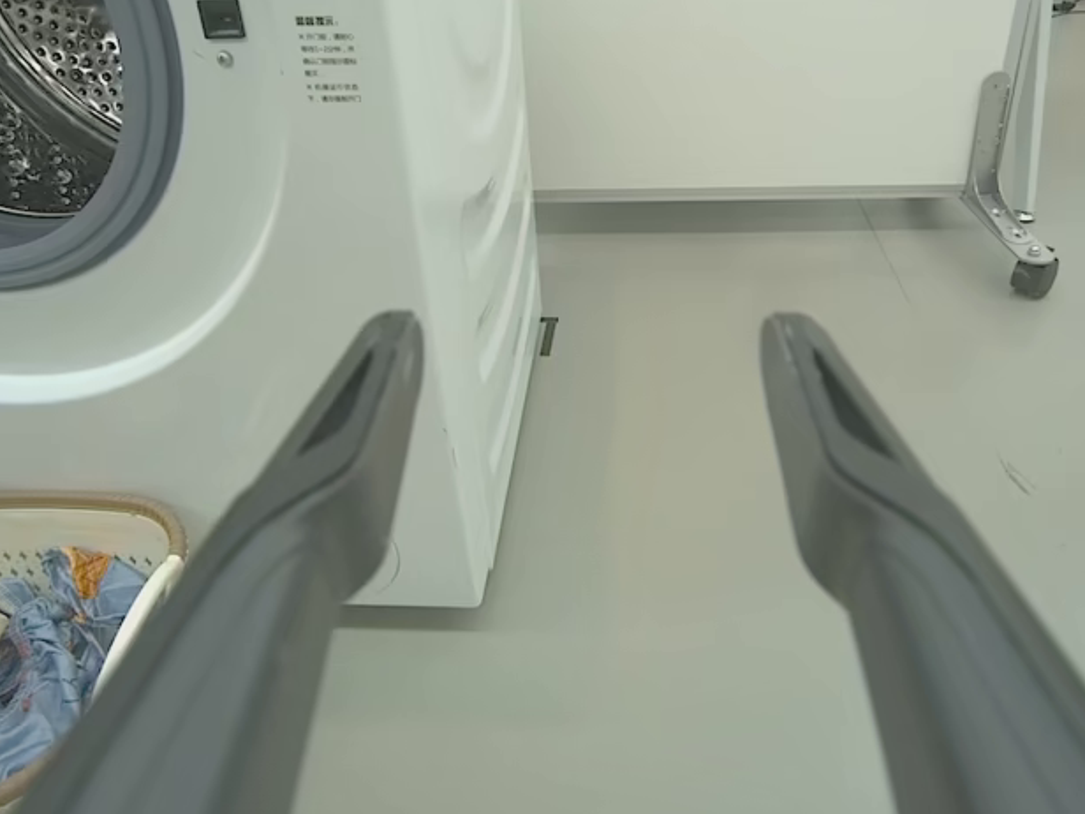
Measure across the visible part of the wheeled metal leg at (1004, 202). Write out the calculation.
Actual size ≈ 25.0 cm
Endpoints: (979, 104), (1028, 295)
Size in pixels = √((1028 - 979)² + (295 - 104)²) = 197 px
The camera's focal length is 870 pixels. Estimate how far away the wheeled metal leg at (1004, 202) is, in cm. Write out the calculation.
Depth = focal length × actual size / size in pixels = 870 × 25.0 / 197 = 110.4 cm
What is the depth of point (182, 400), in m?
0.557
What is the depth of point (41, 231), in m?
0.549
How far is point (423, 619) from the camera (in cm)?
68.3
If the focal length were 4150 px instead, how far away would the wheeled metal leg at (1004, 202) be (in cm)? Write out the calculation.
Depth = focal length × actual size / size in pixels = 4150 × 25.0 / 197 = 526.6 cm
